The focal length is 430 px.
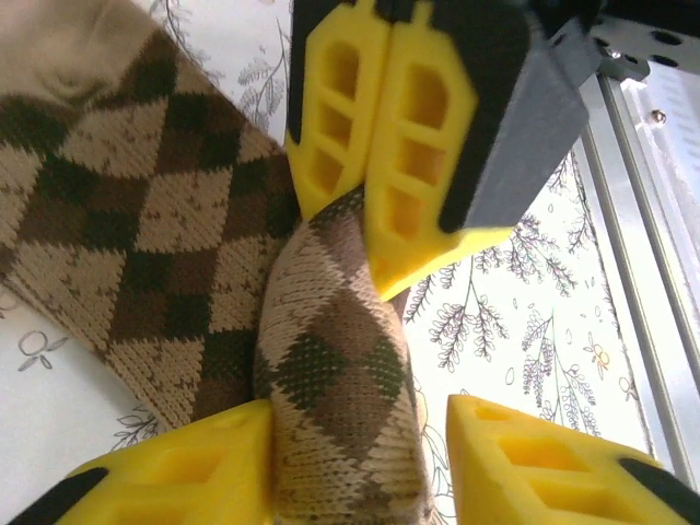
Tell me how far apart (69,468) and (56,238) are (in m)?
0.057

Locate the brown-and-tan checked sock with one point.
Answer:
(154, 209)

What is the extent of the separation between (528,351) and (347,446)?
0.361 feet

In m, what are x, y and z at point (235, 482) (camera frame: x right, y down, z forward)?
(-0.018, 0.033, 0.064)

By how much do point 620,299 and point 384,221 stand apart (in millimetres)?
154

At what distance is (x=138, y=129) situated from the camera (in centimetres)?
13.0

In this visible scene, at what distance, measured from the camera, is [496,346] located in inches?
6.09

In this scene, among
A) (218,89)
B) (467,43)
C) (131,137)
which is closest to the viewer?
(467,43)

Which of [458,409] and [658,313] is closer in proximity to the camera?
[458,409]

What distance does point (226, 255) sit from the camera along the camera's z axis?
0.394 feet

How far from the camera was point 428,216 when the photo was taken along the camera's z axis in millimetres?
83

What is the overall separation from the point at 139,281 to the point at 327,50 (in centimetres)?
7.5

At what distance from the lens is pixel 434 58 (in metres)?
0.071

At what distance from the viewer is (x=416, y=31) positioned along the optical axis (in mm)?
72

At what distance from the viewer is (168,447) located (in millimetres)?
72

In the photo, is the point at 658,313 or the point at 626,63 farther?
the point at 626,63

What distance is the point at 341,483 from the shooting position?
0.070 m

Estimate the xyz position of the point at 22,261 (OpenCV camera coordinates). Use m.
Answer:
(-0.083, 0.000, 0.106)
